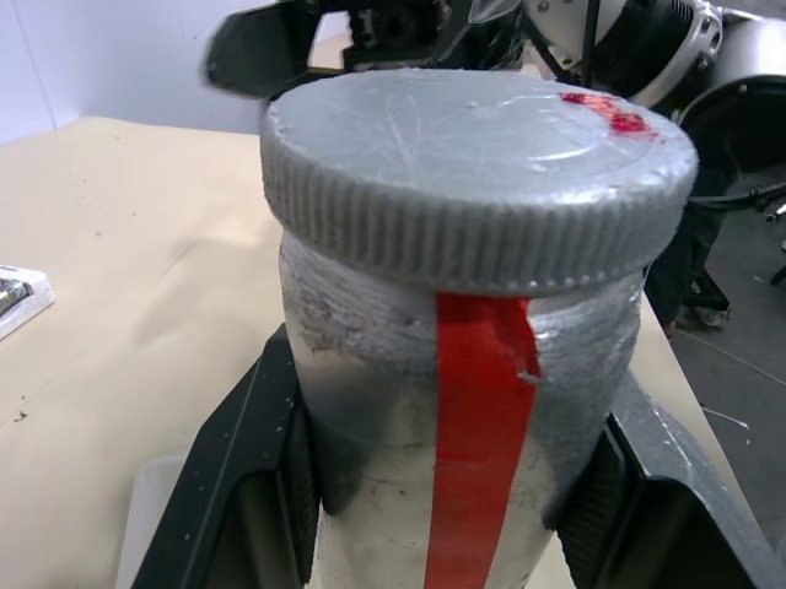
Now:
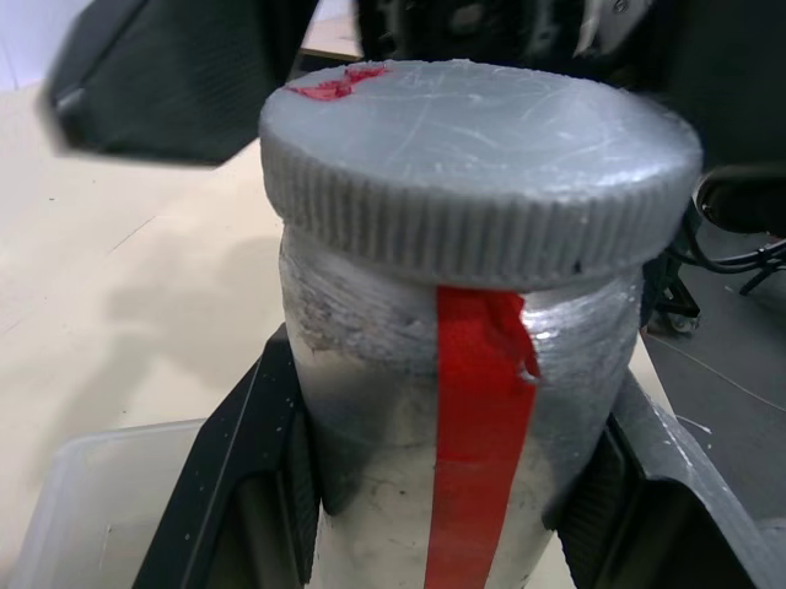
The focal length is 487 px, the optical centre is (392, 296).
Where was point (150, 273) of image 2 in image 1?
[193, 299]
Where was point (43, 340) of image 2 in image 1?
[104, 368]
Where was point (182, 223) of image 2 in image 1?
[218, 250]
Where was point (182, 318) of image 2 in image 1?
[227, 341]
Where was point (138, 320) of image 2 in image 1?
[186, 345]
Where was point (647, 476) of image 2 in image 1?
on the gripper
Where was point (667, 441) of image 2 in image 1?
on the gripper
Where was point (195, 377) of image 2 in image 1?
hidden
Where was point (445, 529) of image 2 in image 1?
on the gripper
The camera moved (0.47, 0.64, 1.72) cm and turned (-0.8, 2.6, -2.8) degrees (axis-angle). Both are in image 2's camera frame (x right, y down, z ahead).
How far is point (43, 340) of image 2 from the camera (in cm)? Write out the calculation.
Match in image 1: (104, 368)
Lens distortion: small
With the camera's turn undone = (104, 368) rotated by (0.8, -2.6, 2.8) degrees = (71, 348)
Shift in x = 71 − 43 = 28 px
Pixels from centre = 71 − 392 = -321 px
Depth = (focal length × move right − pixels from centre × move ahead) ÷ shift = (487 × 0.47 − (-321) × 1.72) ÷ 28 = (228.89 − (-552.12)) ÷ 28 = 781.01 ÷ 28 = 27.9 cm
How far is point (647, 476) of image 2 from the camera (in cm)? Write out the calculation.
Match in image 1: it moves with the camera, so can't triangulate
Depth ≈ 5.7 cm
